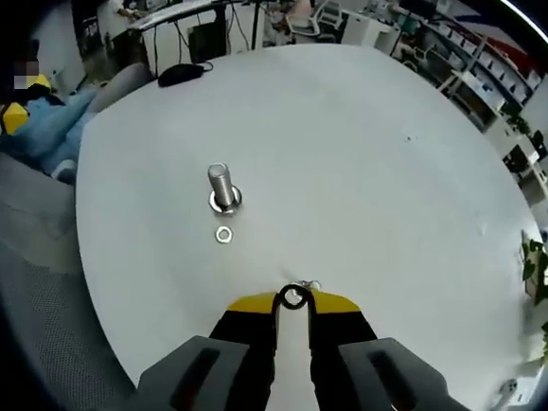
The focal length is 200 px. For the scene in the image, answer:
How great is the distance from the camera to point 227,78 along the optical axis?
0.36m

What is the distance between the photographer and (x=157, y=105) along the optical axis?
31.3 centimetres

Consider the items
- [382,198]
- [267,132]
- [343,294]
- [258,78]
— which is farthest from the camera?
[258,78]

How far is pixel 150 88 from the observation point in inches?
13.77

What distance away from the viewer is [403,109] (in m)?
0.37

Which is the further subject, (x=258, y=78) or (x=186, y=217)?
(x=258, y=78)

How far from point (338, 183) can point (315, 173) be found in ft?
0.10

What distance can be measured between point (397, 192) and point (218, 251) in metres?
0.25

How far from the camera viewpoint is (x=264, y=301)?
0.09 metres

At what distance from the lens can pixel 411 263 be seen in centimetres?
20.2

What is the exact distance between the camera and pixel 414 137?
1.053 feet

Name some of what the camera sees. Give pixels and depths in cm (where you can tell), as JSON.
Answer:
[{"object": "dark washer", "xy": [293, 296]}, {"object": "table", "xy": [377, 187], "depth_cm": 25.2}]

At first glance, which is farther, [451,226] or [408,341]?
[451,226]

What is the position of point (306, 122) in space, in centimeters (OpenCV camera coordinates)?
(5.1, -13.4, 30.1)

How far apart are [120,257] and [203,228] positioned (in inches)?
4.61

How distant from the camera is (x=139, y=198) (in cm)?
22.0

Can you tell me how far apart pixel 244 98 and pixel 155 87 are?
0.802 feet

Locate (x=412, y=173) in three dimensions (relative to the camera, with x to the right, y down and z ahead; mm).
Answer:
(227, -53, 272)
